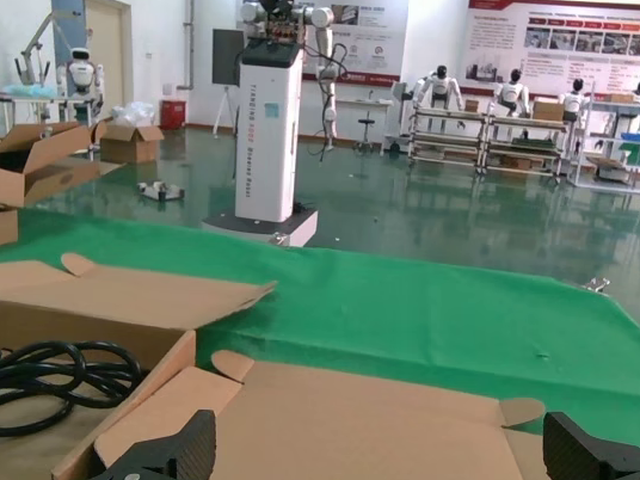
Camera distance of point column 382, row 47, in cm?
643
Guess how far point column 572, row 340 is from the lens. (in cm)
58
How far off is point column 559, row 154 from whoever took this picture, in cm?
585
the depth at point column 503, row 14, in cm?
603
